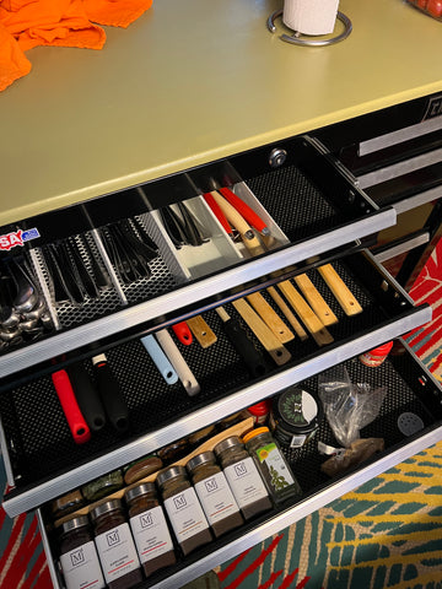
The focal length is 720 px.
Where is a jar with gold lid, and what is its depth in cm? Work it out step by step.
Position in the image: (242, 476)
Endpoints: (225, 439), (259, 513)
Apparent span = √((259 − 225)² + (513 − 439)²) = 81 px
Physical span ≈ 11.1 cm
Depth = focal length × physical span ÷ apparent span = 720 × 11.1 ÷ 81 = 98.7 cm
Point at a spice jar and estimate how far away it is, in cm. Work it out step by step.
Position in the image: (183, 509)
Endpoints: (168, 468), (197, 547)
Apparent span = √((197 − 168)² + (547 − 468)²) = 84 px
Physical span ≈ 11.2 cm
Depth = focal length × physical span ÷ apparent span = 720 × 11.2 ÷ 84 = 96.0 cm
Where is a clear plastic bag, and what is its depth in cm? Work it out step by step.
Position in the image: (348, 404)
Endpoints: (334, 367), (359, 437)
Apparent span = √((359 − 334)² + (437 − 367)²) = 74 px
Physical span ≈ 11.3 cm
Depth = focal length × physical span ÷ apparent span = 720 × 11.3 ÷ 74 = 109.9 cm
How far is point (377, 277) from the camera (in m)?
0.986
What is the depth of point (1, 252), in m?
0.775
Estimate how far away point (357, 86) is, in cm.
85.9
